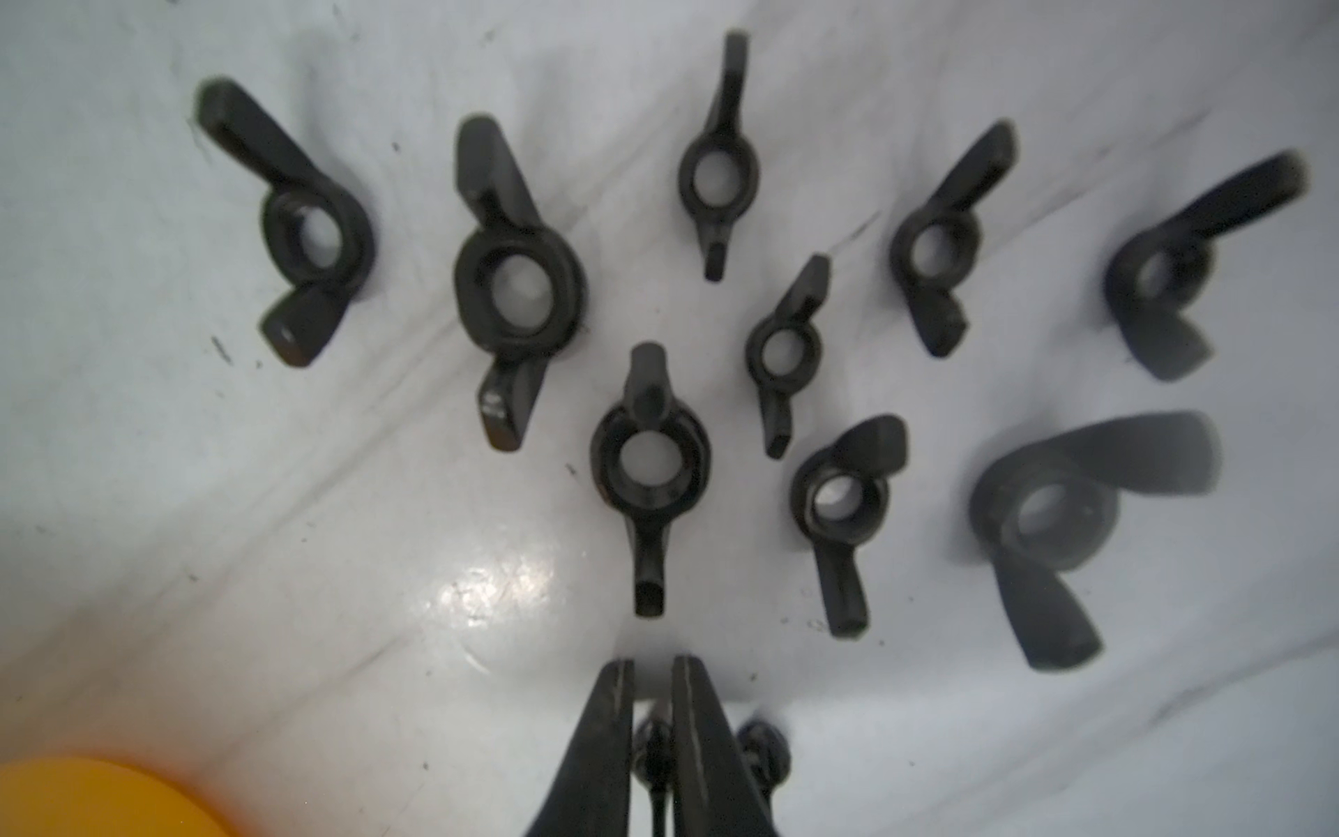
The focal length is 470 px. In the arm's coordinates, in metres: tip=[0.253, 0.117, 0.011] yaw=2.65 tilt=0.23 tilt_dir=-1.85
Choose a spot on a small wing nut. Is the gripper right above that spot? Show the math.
Small wing nut: pixel (655, 745)
Where the gripper would land: (660, 681)
Error right in the image ≈ -0.001 m
Error up in the image ≈ -0.013 m
Image right, in the arm's axes = (cos(yaw), sin(yaw)) = (cos(2.65), sin(2.65)) = (-0.882, 0.472)
Image up, in the arm's axes = (-sin(yaw), cos(yaw)) = (-0.472, -0.882)
Move = error right × image right + error up × image up = -0.001 × (-0.882, 0.472) + (-0.013) × (-0.472, -0.882) = (0.007, 0.011) m
Target = tip + move = (0.253, 0.117) + (0.007, 0.011) = (0.260, 0.128) m
Distance to move = √(0.007² + 0.011²) = 0.013 m
Lined up (within 0.02 m)? 0.013 < 0.02, so yes
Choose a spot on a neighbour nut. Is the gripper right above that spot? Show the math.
Neighbour nut: pixel (649, 549)
Where the gripper would land: (660, 681)
Error right in the image ≈ -0.001 m
Error up in the image ≈ 0.036 m
Image right, in the arm's axes = (cos(yaw), sin(yaw)) = (cos(2.65), sin(2.65)) = (-0.882, 0.472)
Image up, in the arm's axes = (-sin(yaw), cos(yaw)) = (-0.472, -0.882)
Move = error right × image right + error up × image up = -0.001 × (-0.882, 0.472) + 0.036 × (-0.472, -0.882) = (-0.016, -0.032) m
Target = tip + move = (0.253, 0.117) + (-0.016, -0.032) = (0.237, 0.085) m
Distance to move = √((-0.016)² + (-0.032)²) = 0.036 m
Lined up (within 0.02 m)? 0.036 ≥ 0.02, so no
